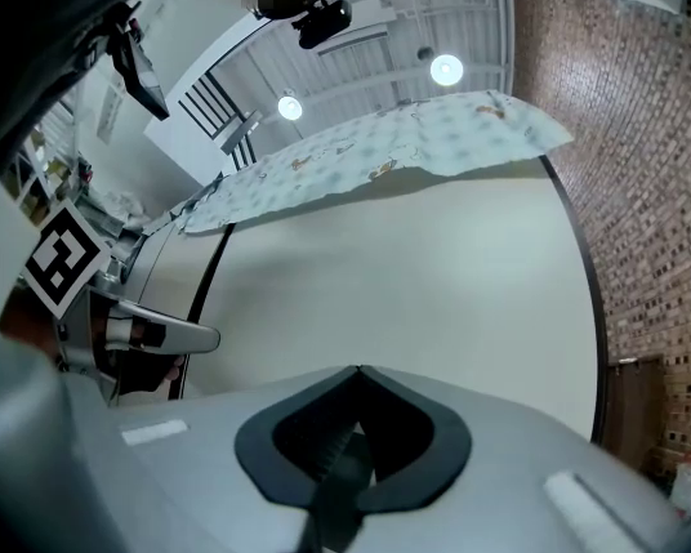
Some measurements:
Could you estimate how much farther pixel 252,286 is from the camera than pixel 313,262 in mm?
65 mm, approximately.
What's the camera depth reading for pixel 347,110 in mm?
The camera is 3023 mm from pixel 347,110.
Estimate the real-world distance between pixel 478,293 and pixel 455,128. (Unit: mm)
That's roughly 399 mm.
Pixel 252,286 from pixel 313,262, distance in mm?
Approximately 182 mm.
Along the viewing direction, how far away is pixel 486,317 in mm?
It's roughly 206 mm from the lens.
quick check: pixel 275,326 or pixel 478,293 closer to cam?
Should be pixel 478,293.
